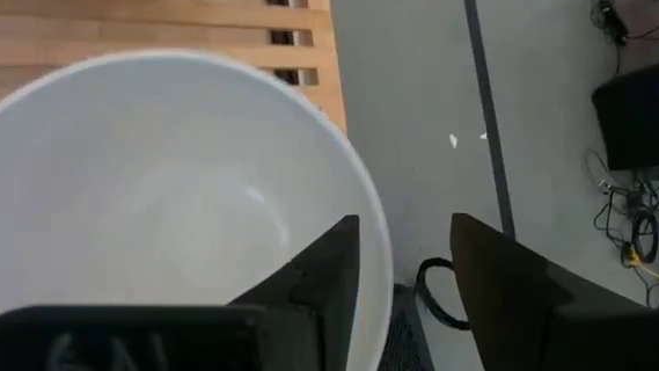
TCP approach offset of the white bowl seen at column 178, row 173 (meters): 0.055
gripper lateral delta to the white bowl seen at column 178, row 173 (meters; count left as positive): +0.093
